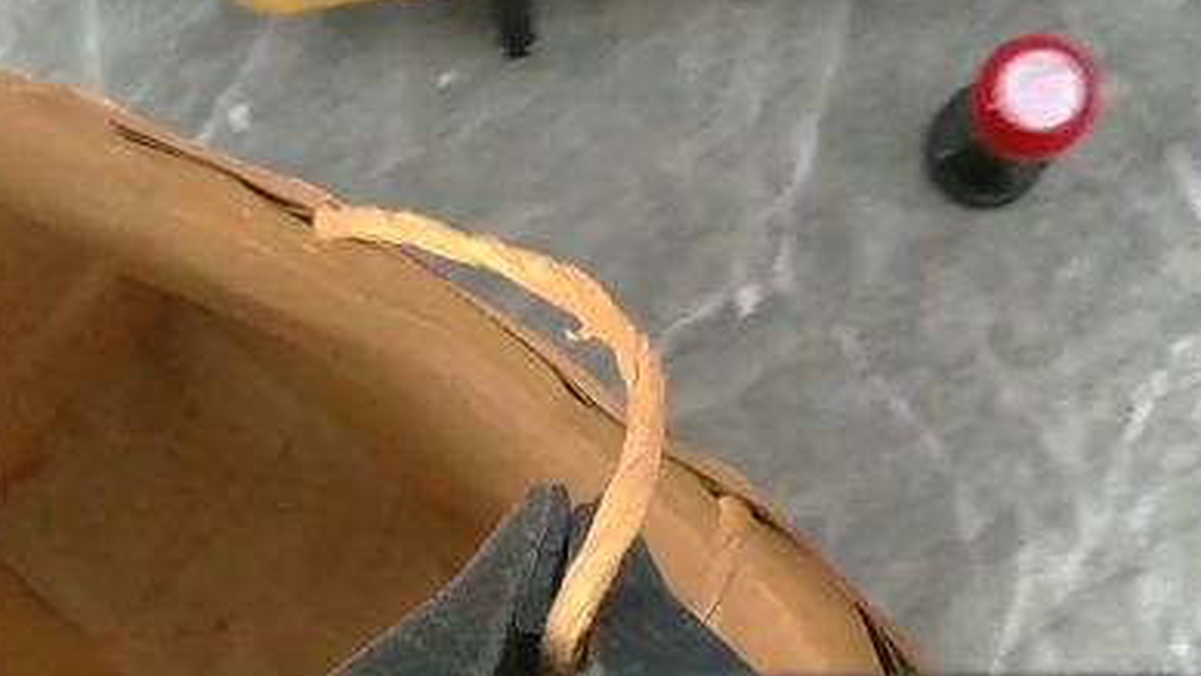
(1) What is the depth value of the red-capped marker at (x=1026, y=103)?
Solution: I'd estimate 0.346 metres.
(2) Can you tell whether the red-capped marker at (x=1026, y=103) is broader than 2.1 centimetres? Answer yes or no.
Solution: Yes.
